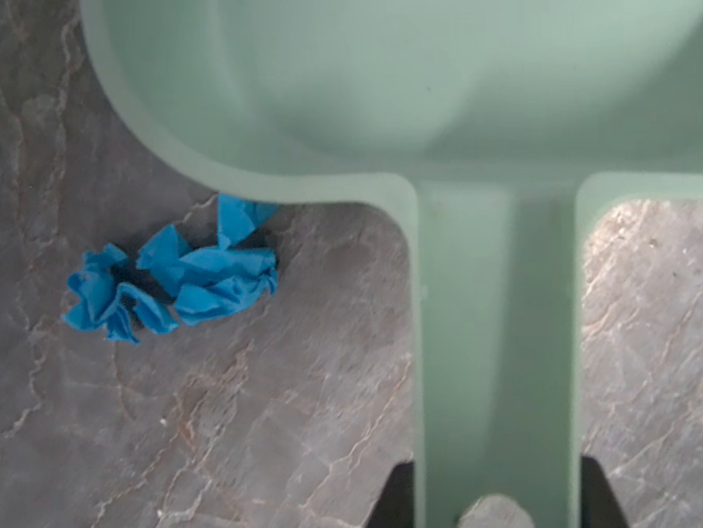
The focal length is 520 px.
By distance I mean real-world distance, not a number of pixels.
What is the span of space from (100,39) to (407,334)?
110 millimetres

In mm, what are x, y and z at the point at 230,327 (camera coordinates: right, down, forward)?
(-35, 17, 181)

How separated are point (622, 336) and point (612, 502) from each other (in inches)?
3.89

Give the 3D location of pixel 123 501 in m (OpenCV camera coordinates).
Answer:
(-0.072, 0.073, 0.211)

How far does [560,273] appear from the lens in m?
0.074

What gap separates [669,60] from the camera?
0.097 m

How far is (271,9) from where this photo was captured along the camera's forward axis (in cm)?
11.8

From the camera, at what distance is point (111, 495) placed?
21.1 centimetres

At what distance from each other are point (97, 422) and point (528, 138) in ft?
0.544

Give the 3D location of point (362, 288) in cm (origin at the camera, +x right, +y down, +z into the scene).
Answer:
(0.5, 0.6, 16.8)

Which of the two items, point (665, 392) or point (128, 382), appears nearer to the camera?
point (665, 392)

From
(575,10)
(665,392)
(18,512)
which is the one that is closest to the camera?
(575,10)

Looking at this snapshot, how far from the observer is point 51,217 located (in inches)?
7.04

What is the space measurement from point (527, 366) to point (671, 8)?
8.0 centimetres

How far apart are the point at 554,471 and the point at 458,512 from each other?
0.049ft

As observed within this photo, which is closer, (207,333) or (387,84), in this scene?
(387,84)

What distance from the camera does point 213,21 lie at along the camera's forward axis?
11.9 centimetres

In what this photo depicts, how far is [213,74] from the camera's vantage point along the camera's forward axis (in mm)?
119

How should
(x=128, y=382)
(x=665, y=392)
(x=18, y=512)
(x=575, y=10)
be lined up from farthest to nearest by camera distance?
(x=18, y=512)
(x=128, y=382)
(x=665, y=392)
(x=575, y=10)

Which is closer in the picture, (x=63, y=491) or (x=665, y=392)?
(x=665, y=392)

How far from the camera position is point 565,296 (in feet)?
0.241

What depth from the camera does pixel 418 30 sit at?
0.112m

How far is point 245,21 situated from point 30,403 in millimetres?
144
